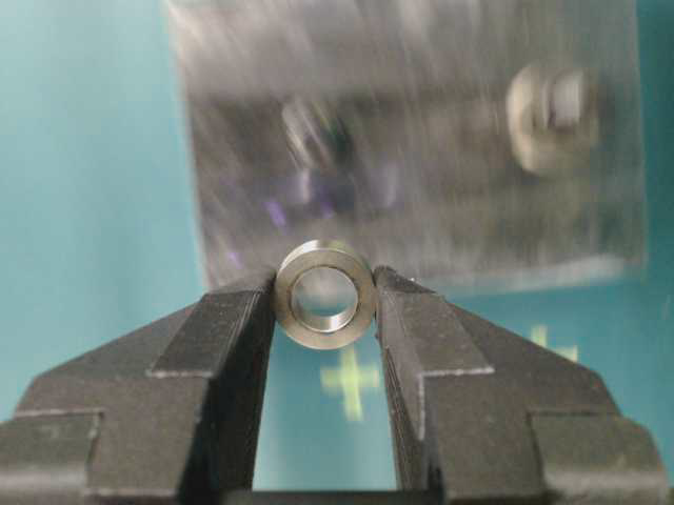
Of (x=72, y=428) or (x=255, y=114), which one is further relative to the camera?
(x=255, y=114)

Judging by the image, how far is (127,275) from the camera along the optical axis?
10.17 inches

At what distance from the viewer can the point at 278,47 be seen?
0.225 m

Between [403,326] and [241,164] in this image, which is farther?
[241,164]

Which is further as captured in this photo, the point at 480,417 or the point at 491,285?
the point at 491,285

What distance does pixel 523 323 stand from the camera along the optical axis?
0.856 feet

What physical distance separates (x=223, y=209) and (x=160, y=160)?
40 mm

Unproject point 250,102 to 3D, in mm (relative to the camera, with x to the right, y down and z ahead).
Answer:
(-27, -53, 227)

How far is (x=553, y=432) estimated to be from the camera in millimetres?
79

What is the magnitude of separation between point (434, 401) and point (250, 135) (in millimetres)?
155

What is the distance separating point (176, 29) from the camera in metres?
0.248

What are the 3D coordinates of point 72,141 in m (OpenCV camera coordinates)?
(-0.096, -0.045, 0.252)

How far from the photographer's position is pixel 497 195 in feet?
0.756

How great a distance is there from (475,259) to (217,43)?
0.112 metres

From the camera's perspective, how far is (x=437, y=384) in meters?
0.091

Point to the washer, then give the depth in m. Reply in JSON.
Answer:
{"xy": [324, 294], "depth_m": 0.240}

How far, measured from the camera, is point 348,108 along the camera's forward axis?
227 mm

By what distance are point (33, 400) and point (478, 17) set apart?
19.1cm
